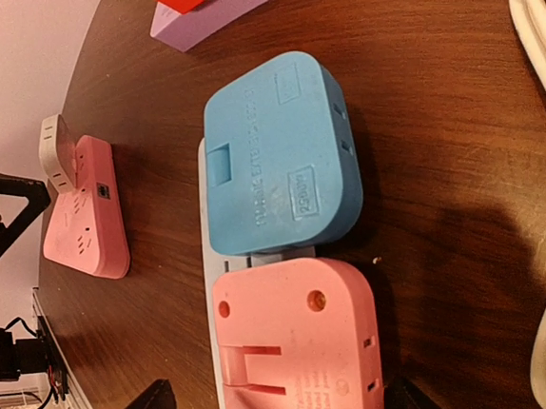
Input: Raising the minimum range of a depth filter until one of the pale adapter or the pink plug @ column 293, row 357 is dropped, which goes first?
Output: the pink plug
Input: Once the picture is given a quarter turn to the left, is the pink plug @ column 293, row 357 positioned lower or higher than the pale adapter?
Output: higher
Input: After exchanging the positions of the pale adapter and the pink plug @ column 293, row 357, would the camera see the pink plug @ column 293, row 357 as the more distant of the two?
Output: yes
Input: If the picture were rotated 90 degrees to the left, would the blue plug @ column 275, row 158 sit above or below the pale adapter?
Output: above
